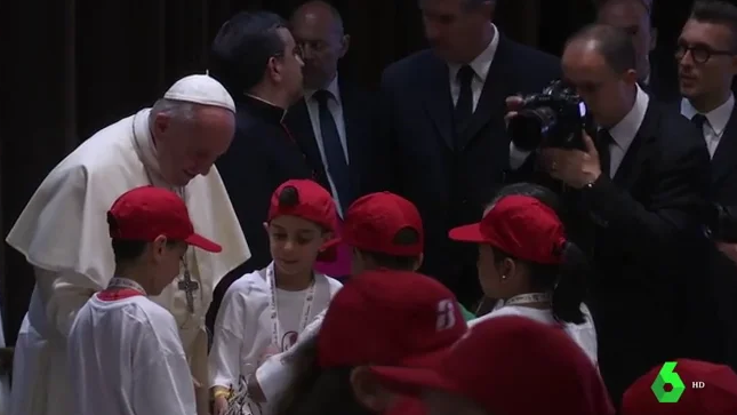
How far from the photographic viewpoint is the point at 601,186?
5971 mm

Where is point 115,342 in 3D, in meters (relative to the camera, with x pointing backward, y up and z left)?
(-5.24, -0.25, 0.46)

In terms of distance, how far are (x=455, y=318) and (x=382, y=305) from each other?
13cm

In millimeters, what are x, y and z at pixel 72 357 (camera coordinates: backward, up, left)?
(-5424, -282, 558)

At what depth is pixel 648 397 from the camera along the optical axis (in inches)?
138

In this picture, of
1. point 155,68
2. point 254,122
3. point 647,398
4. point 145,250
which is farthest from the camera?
point 155,68

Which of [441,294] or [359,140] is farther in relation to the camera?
[359,140]

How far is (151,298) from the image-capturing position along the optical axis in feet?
19.3

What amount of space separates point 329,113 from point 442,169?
1.14 meters

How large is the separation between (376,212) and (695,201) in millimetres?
724

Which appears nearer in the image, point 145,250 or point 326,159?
point 145,250

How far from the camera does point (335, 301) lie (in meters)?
3.65

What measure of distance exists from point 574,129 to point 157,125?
0.88 m

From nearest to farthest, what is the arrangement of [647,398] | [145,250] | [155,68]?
[647,398] → [145,250] → [155,68]

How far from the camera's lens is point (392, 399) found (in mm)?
3497

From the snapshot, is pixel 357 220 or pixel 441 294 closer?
pixel 441 294

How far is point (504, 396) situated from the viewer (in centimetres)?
302

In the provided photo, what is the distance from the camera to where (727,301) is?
254 inches

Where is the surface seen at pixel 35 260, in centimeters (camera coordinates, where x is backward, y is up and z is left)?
(-595, -11, 69)

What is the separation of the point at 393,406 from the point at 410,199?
360cm

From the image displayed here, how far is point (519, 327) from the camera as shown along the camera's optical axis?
10.2 ft

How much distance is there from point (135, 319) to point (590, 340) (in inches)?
34.6

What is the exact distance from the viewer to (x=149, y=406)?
521 centimetres
